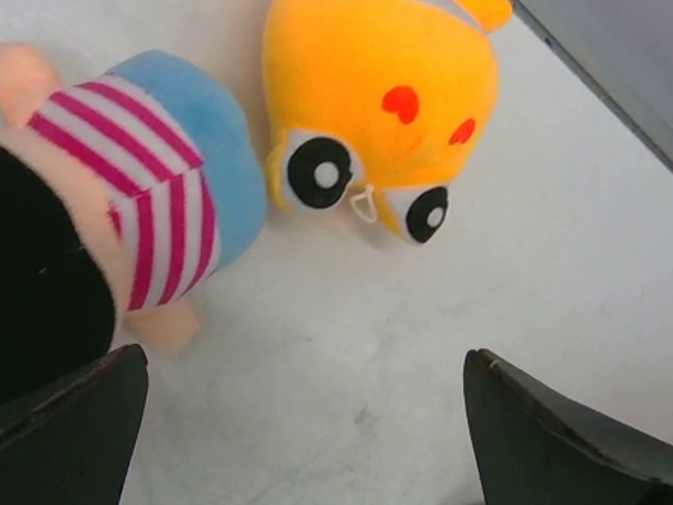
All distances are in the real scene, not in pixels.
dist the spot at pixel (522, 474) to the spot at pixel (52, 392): 9 centimeters
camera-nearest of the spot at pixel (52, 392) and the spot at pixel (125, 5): the spot at pixel (52, 392)
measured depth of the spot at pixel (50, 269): 17 centimeters
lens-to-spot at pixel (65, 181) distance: 19 centimeters
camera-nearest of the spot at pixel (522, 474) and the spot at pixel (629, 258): the spot at pixel (522, 474)
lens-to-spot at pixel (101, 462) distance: 12 centimeters
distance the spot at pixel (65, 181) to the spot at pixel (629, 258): 38 centimeters
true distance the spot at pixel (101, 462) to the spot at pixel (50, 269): 8 centimeters
